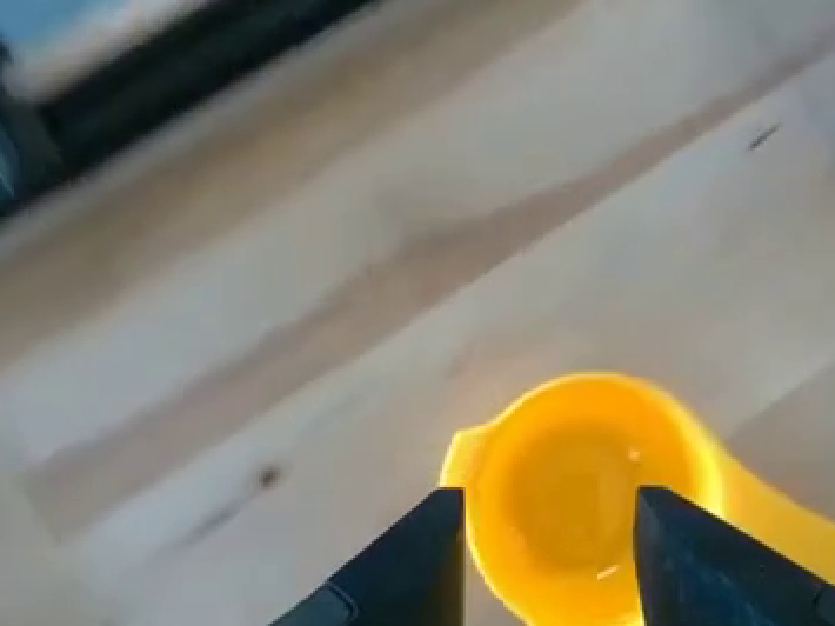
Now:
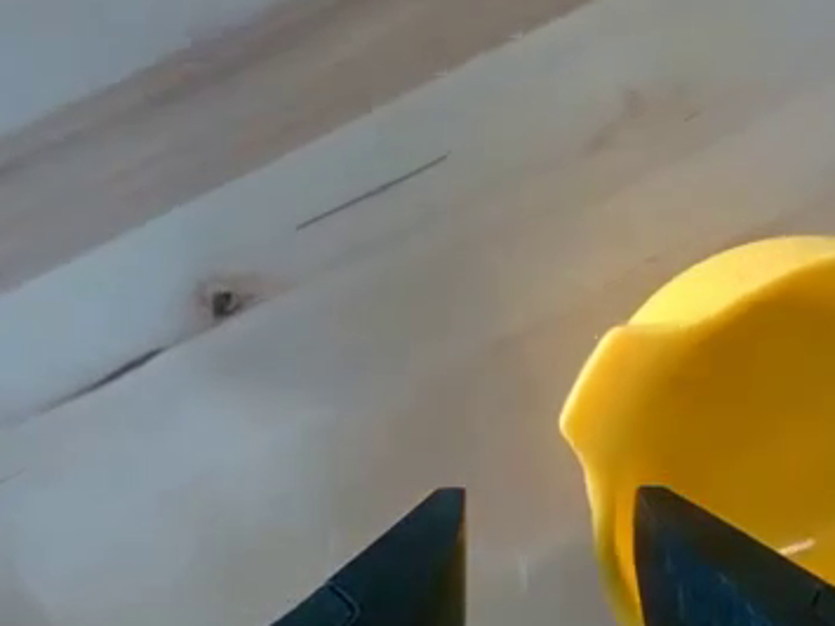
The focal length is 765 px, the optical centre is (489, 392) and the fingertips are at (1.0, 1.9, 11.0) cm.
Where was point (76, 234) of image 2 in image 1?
[189, 451]
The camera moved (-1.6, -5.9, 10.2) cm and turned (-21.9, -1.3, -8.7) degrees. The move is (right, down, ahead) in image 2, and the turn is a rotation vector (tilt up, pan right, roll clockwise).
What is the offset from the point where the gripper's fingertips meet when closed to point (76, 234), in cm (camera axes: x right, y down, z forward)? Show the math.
Match in image 1: (189, 451)
Lens distortion: small
With the camera's turn undone = (189, 451) rotated by (21.9, 1.3, 8.7) degrees = (210, 104)
Parallax in x = 210 - 76 = 134 px
Pixels from centre = 210 - 489 = -279 px
Depth = (focal length · move right - pixels from centre · move ahead) / parallax = (765 · (-1.6) - (-279) · 10.2) / 134 = (-1224 - (-2845.8)) / 134 = 1621.8 / 134 = 12.1 cm
Right of the camera = (x - centre x) · depth / focal length = (76 - 489) · 12.1 / 765 = -6.5 cm
Down from the camera = (y - centre y) · depth / focal length = (234 - 392) · 12.1 / 765 = -2.5 cm
From the fingertips = (right, down, depth) - fingertips = (-6.5, -2.5, 12.1) - (1.0, 1.9, 11.0) = (-7.5, -4.4, 1.1) cm
If I closed now, would that point be between the fingertips? no
